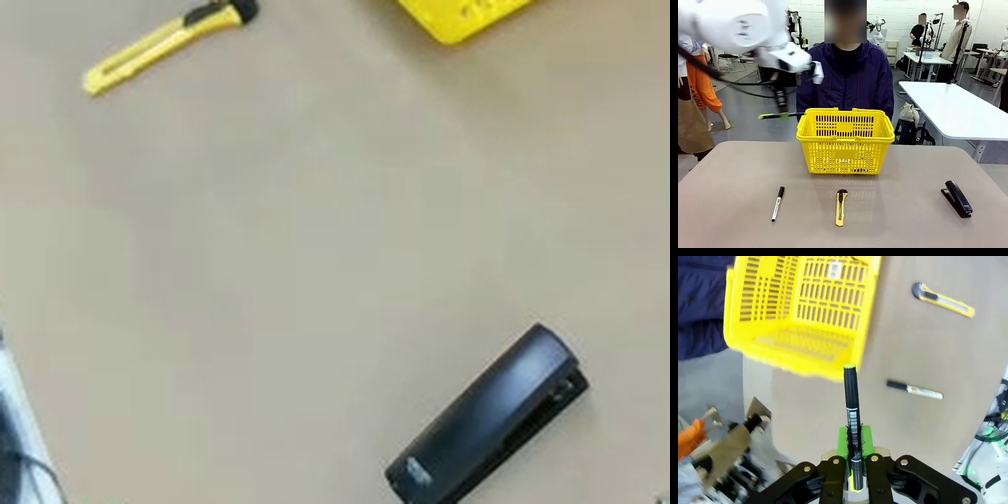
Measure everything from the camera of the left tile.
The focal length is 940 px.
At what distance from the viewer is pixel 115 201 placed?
2.109ft

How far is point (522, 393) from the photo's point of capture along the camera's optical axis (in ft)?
1.499

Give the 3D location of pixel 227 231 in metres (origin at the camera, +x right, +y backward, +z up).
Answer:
(-0.070, -0.609, 0.012)

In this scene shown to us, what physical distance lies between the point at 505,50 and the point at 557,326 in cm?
21.0

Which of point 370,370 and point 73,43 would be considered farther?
point 73,43

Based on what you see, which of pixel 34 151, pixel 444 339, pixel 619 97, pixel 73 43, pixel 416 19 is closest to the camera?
pixel 444 339

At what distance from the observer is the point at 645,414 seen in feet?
1.603

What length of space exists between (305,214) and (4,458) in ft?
1.096

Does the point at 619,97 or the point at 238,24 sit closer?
the point at 619,97

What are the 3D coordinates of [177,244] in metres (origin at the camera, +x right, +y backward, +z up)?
(-0.103, -0.613, 0.004)

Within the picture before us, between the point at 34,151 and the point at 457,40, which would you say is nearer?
the point at 457,40

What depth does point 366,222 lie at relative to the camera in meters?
0.588

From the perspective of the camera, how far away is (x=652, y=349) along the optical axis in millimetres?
505

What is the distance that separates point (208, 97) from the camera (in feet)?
2.200

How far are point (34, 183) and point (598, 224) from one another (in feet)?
1.309

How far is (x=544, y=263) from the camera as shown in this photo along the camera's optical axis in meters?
0.546

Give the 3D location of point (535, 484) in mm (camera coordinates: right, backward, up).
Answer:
(106, -484, -124)

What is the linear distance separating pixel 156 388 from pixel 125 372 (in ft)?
0.083

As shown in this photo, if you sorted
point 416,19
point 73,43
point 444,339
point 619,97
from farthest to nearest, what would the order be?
point 73,43 > point 416,19 > point 619,97 > point 444,339

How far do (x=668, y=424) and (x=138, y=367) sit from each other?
31.5 centimetres

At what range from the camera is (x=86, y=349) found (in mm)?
589

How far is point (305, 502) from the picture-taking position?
507 millimetres

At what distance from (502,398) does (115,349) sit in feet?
0.836
